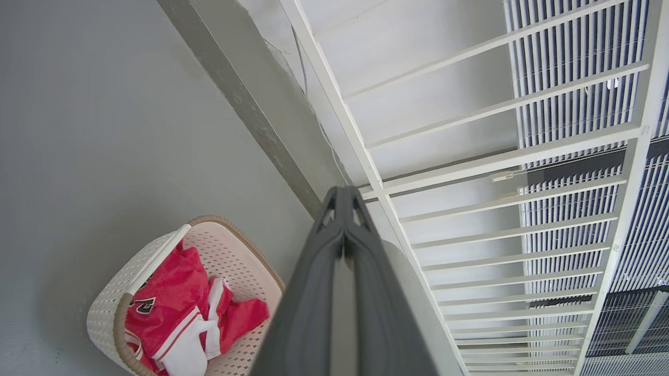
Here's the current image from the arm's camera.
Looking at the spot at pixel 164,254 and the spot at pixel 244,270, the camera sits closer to the spot at pixel 164,254.
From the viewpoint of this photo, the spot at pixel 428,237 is one hundred twenty-four centimetres away.
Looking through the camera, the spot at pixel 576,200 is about eighty-eight centimetres away.
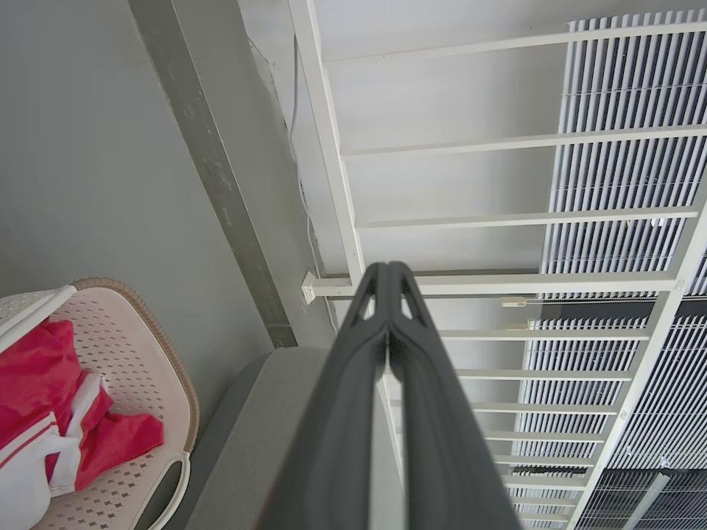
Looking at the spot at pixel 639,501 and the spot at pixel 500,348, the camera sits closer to the spot at pixel 500,348.
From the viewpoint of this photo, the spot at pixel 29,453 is thirty-five centimetres away.
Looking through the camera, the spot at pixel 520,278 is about ninety-one centimetres away.
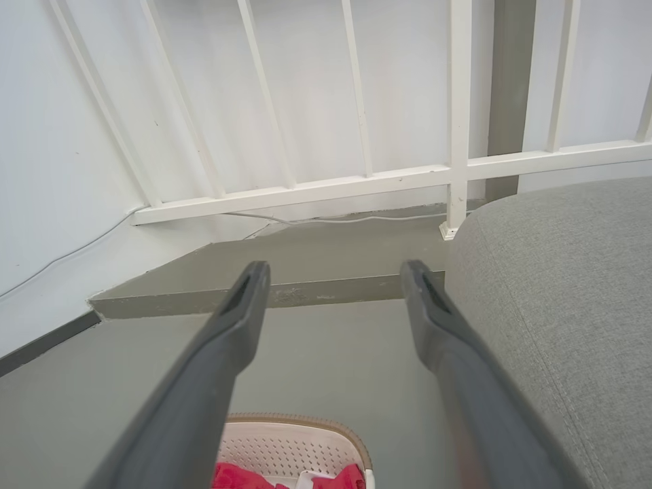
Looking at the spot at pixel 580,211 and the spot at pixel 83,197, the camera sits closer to the spot at pixel 580,211.
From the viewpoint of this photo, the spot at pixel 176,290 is eighty-four centimetres away.
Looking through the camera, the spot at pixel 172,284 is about eighty-seven centimetres away.
